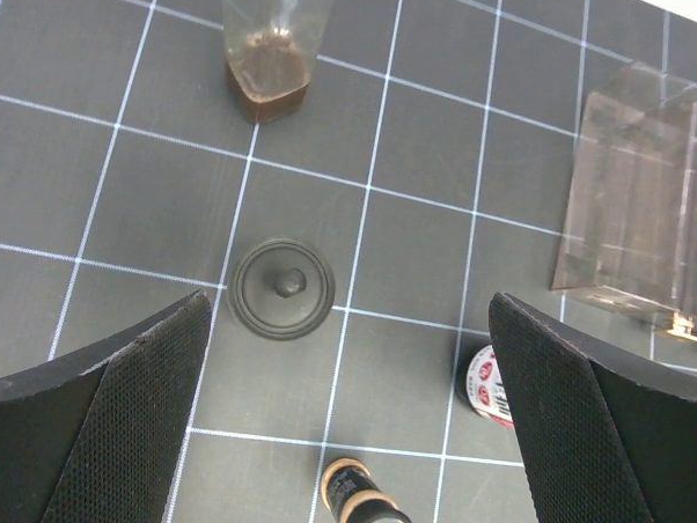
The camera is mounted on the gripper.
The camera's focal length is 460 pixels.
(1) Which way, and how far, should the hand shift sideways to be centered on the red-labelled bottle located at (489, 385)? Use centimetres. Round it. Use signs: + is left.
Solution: -10
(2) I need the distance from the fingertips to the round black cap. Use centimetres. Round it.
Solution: 8
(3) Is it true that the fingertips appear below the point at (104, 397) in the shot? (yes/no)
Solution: No.
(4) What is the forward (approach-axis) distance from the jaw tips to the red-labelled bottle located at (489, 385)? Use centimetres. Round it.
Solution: 5
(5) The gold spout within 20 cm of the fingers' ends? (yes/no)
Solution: No.
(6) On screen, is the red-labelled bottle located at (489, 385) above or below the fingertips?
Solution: Below.
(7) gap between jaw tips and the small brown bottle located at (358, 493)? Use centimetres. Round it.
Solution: 20
